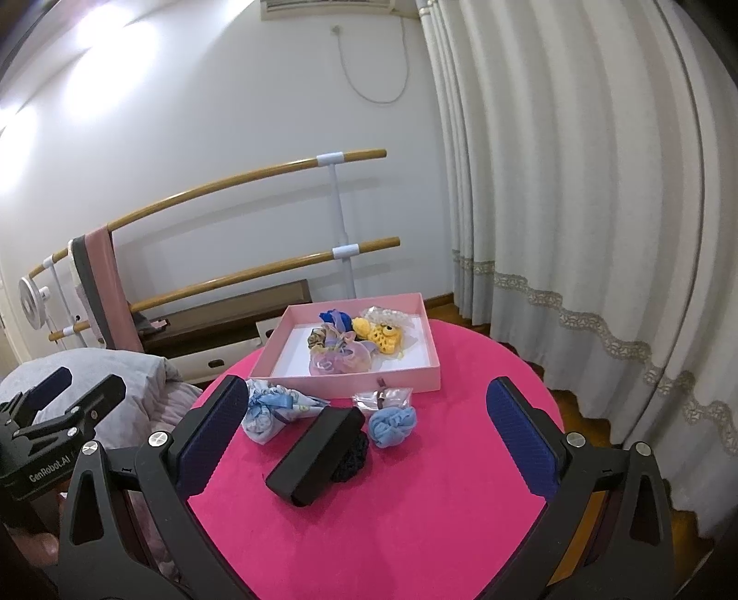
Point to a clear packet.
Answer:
(383,397)

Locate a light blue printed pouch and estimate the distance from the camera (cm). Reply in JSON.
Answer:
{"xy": [272, 409], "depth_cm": 33.5}

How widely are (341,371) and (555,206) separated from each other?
110.2 cm

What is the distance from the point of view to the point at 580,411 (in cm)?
93.7

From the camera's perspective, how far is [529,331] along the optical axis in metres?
1.25

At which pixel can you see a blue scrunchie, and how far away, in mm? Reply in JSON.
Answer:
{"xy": [392, 425], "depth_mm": 314}

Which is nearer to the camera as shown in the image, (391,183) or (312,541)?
(312,541)

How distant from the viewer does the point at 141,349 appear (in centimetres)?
122.1

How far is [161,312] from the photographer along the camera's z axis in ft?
5.07

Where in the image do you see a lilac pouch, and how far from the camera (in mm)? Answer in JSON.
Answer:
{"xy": [342, 360], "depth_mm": 420}

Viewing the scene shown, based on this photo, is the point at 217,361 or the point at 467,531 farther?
the point at 217,361

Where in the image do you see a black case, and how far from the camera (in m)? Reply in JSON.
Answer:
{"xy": [316, 455], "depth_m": 0.272}

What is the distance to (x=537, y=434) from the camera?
0.07m

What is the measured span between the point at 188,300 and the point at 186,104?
4.044 feet

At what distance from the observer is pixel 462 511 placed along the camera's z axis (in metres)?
0.22

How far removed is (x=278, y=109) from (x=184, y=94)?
0.61m

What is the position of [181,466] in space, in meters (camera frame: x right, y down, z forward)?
(-0.052, 0.047, 0.057)

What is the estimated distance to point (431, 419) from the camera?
34.9cm

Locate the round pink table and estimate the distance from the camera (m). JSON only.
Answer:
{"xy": [415, 508], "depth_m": 0.236}

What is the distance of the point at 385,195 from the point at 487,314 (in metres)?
0.98

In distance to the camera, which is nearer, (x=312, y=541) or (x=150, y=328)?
(x=312, y=541)

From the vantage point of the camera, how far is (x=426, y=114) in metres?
1.53

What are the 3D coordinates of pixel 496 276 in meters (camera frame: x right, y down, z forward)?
(0.689, -0.119, 1.387)
